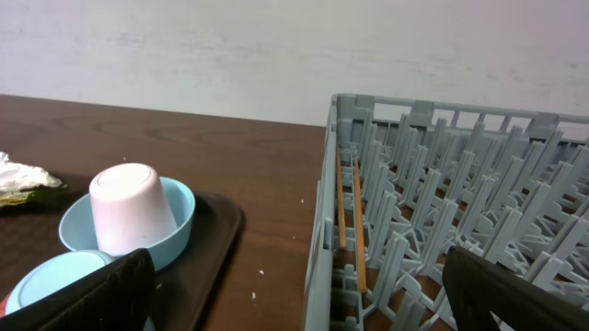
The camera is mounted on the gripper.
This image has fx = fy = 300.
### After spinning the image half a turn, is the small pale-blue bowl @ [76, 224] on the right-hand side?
Yes.

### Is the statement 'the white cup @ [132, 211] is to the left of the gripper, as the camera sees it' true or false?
True.

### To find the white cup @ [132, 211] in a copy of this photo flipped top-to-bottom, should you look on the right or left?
Left.

